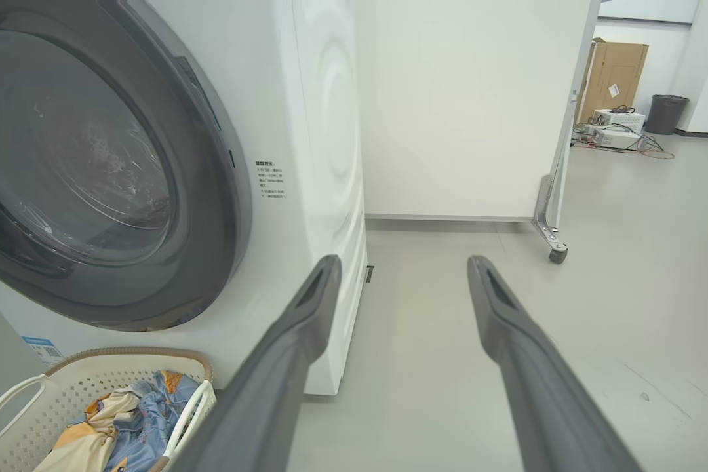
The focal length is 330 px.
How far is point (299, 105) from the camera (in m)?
0.354
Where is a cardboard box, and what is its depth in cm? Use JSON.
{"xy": [618, 73], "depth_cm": 245.8}
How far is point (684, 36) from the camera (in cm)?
232.5
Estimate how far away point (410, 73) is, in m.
0.874
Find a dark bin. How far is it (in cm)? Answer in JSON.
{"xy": [668, 113], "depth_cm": 239.2}
